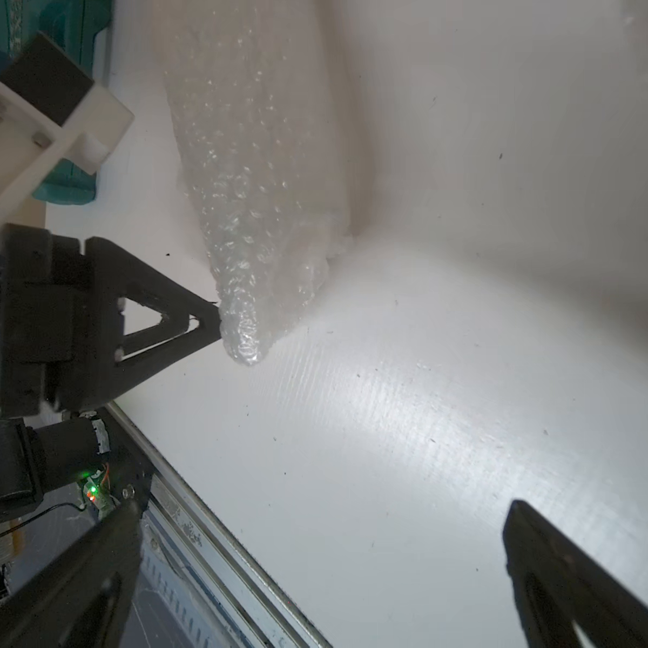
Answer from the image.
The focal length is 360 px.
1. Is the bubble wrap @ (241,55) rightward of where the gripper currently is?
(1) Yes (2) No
(2) No
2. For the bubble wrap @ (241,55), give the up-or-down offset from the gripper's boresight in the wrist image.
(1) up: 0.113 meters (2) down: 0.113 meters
(1) up: 0.113 meters
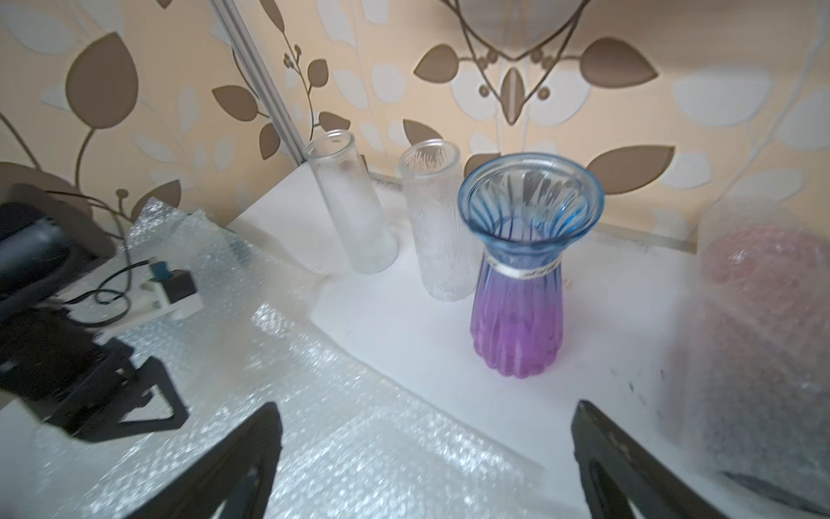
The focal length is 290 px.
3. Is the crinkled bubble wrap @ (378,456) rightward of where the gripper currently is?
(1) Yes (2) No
(2) No
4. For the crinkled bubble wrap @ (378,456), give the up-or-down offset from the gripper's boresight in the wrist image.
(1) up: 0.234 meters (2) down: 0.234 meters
(2) down: 0.234 meters
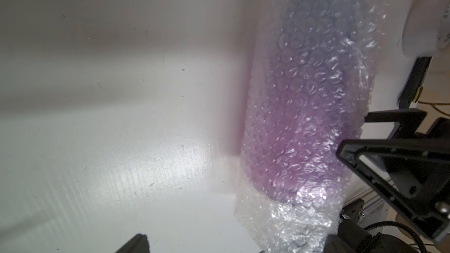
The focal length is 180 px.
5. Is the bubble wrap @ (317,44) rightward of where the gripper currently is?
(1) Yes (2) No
(1) Yes
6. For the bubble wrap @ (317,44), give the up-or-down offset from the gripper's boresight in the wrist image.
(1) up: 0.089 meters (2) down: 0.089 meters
(1) up: 0.089 meters
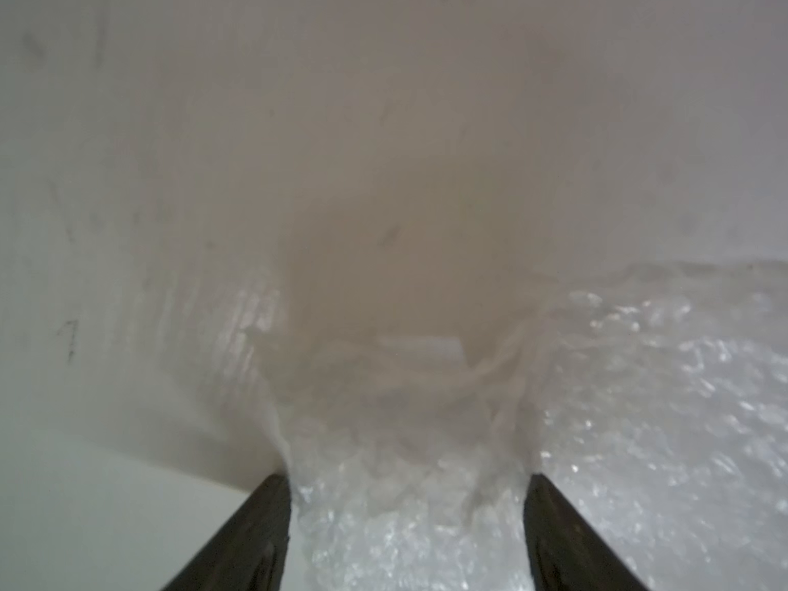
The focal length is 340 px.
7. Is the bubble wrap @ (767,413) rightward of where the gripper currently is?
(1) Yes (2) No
(1) Yes
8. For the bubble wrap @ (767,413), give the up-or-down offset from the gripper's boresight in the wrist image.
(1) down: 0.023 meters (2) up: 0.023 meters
(2) up: 0.023 meters
